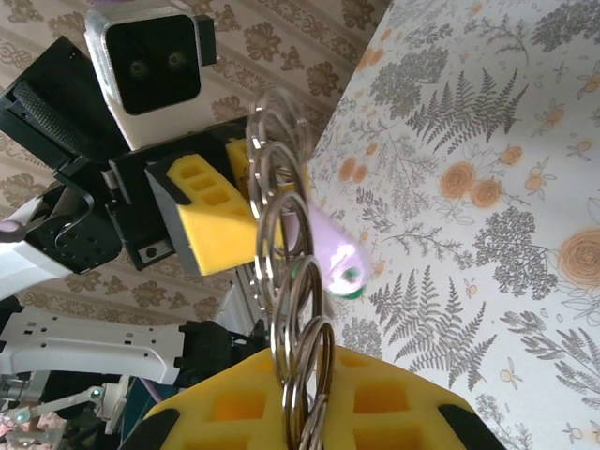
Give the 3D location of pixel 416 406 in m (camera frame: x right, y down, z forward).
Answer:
(0.020, 0.031, 0.063)

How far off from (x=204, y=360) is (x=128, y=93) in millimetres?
388

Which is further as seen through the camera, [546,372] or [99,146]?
[546,372]

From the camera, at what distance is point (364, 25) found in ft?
2.350

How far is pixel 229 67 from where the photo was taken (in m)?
0.669

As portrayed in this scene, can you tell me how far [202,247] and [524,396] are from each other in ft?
0.825

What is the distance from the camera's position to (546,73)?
327 mm

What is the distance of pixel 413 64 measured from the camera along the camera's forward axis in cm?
50.8

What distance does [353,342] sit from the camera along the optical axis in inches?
16.77

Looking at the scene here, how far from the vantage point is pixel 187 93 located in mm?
188

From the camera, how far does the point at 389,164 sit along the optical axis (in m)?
0.480

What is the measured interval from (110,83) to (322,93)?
62.4 cm

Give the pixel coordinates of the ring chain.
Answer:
[296,310]

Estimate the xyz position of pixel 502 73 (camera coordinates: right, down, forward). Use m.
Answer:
(0.203, -0.154, 0.368)

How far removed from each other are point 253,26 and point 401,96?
1.061ft

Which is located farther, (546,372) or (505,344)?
(505,344)

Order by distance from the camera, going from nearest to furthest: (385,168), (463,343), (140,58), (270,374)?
(270,374)
(140,58)
(463,343)
(385,168)

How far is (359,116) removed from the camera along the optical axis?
1.938 ft
